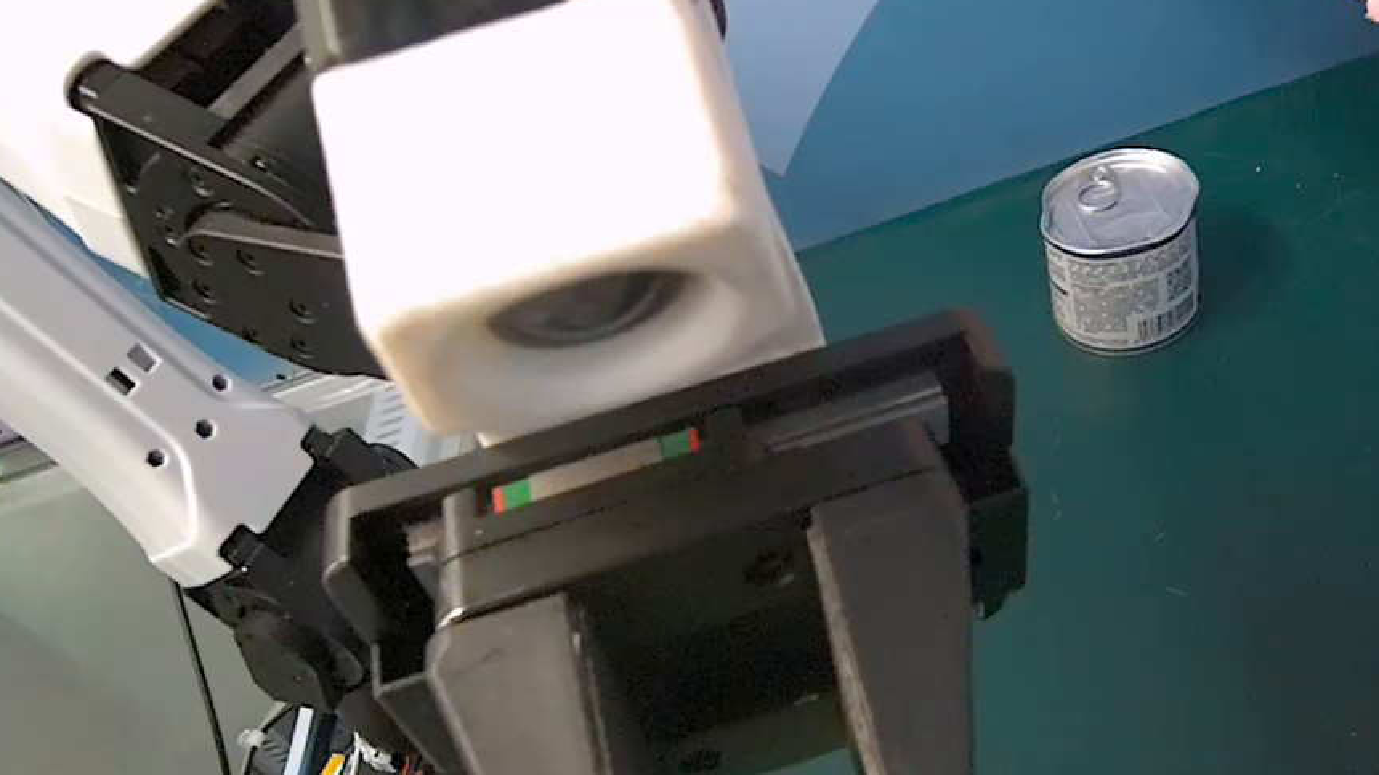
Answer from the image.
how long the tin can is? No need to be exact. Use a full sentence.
Along its longest axis, the tin can measures 98 millimetres.
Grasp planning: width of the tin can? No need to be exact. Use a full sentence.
The estimated width of the tin can is 68 millimetres.
